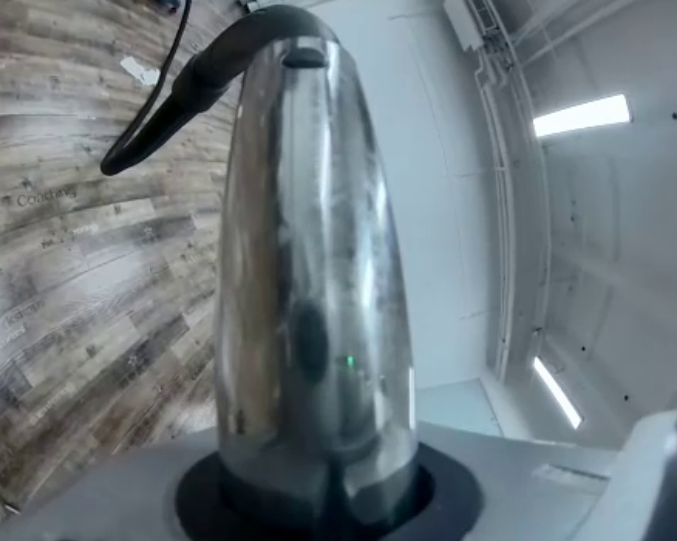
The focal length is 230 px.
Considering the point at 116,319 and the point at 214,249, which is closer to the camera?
the point at 116,319

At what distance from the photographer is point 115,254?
598 mm

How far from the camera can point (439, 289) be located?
3842 millimetres

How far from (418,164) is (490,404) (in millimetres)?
4357

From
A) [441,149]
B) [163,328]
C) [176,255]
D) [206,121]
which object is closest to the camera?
[163,328]

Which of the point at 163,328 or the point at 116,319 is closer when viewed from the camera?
the point at 116,319

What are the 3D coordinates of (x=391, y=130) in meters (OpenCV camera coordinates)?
(0.776, -2.004, 3.151)

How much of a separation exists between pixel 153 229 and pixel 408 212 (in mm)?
3332

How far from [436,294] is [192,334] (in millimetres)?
3788

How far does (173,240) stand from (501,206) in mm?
3836

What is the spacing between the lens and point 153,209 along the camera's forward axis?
2.632 ft

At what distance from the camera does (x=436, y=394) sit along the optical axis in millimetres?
4187

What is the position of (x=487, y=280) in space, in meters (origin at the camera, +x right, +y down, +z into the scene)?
(2.567, 0.121, 3.738)

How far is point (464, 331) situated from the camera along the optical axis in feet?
13.333

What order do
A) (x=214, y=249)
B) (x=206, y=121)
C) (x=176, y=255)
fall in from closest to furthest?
(x=176, y=255), (x=214, y=249), (x=206, y=121)

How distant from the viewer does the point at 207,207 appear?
1.166 metres

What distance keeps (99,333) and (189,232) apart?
2.042ft

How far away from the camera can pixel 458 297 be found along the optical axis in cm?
386.7

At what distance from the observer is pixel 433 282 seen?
3.809m

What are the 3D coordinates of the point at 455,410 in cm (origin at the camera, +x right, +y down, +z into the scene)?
(225.5, 255.5, 373.7)

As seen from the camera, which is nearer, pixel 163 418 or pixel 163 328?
pixel 163 418

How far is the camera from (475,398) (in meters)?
3.852

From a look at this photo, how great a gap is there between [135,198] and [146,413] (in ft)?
2.628
